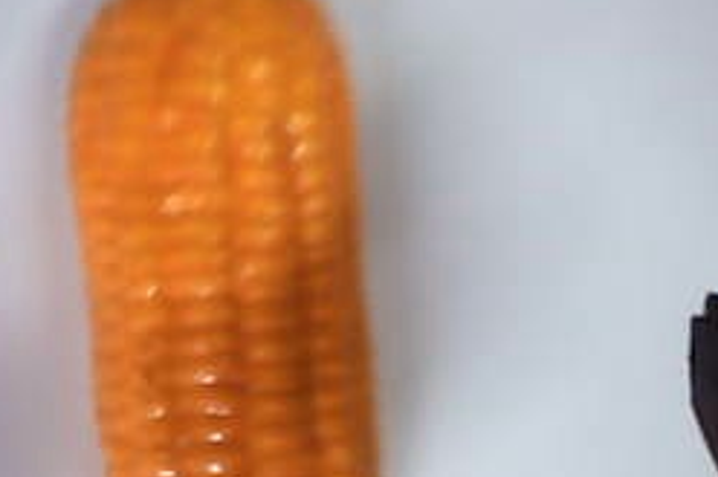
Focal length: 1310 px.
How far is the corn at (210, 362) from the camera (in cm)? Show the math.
Actual size ≈ 4.3 cm
Opposite edges: (93, 371), (367, 351)
Apparent size = √((367 - 93)² + (371 - 351)²) = 275 px
Depth = focal length · actual size / apparent size = 1310 · 4.3 / 275 = 20.5 cm
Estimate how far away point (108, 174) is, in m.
0.206
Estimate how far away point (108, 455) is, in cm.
20.6
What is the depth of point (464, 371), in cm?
25.3
